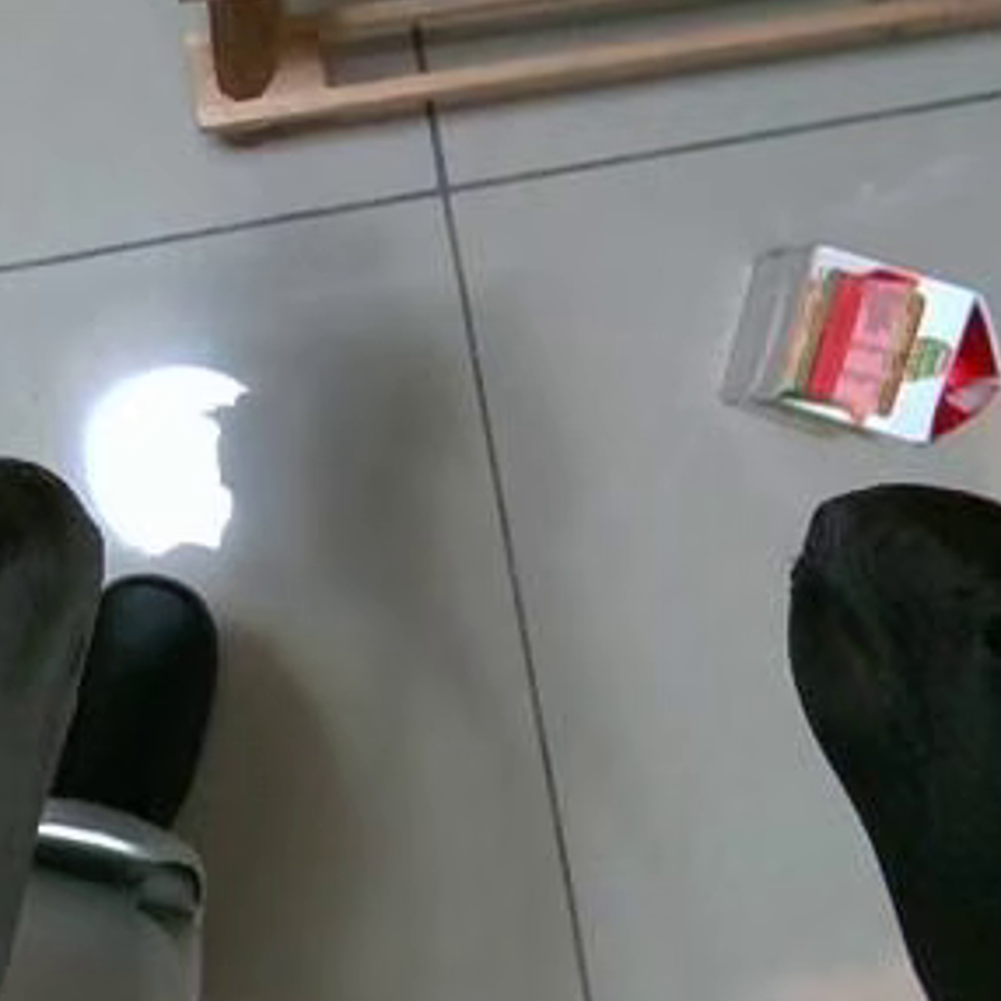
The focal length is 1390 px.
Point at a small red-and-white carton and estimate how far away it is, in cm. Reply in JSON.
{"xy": [859, 344], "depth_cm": 57.8}
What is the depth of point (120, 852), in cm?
28.0
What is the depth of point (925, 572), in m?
0.09
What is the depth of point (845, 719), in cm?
9.6
